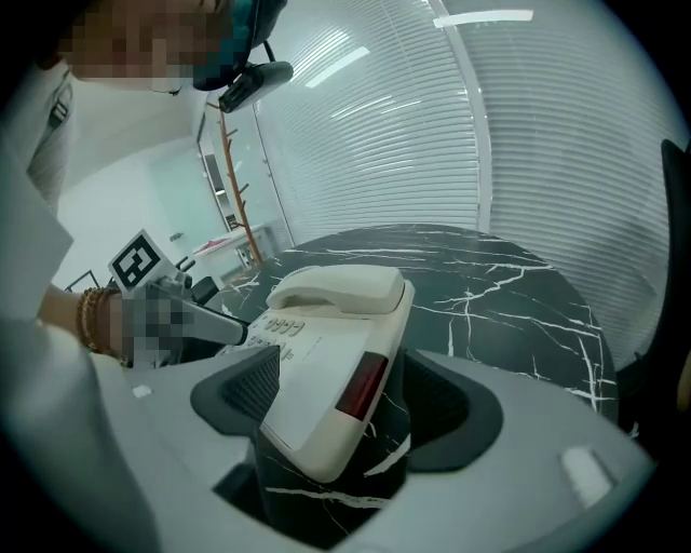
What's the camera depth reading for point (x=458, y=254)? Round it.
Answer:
33 cm.
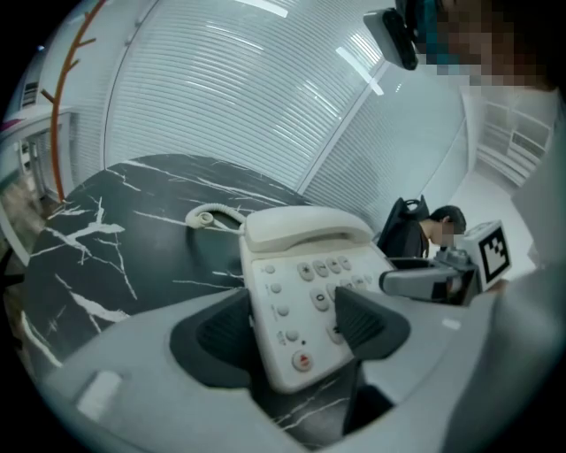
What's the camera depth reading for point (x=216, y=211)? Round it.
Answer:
25 cm.
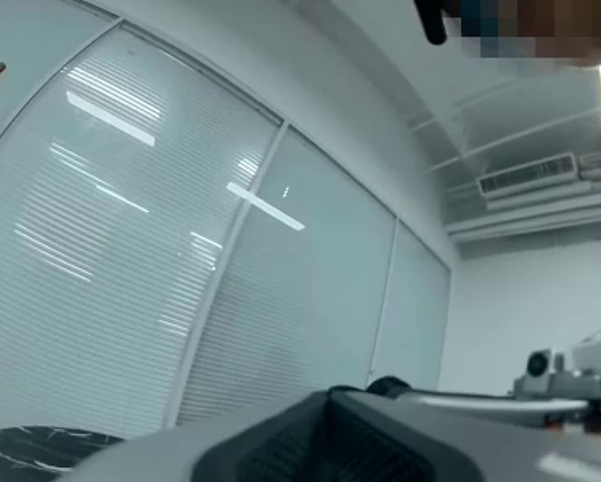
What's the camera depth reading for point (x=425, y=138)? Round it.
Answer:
254 cm.
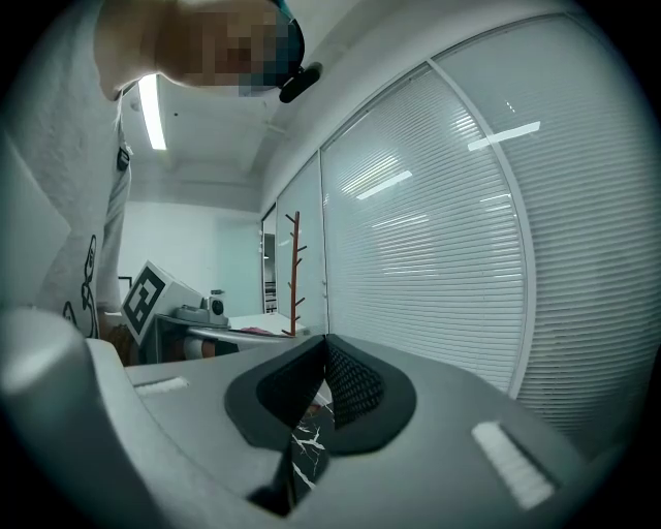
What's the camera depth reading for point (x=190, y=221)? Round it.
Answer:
241 cm.
